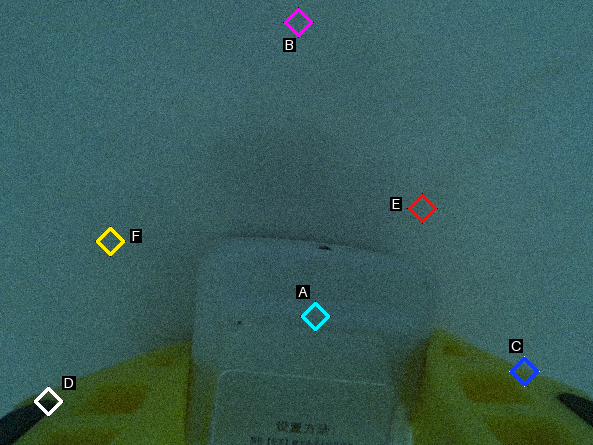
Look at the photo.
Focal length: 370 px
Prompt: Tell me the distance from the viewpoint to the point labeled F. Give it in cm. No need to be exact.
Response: 9

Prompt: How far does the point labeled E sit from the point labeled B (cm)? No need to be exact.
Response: 6

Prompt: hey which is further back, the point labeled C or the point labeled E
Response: point labeled E

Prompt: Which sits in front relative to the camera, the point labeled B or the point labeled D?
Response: point labeled D

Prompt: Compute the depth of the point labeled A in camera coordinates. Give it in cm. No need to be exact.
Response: 8

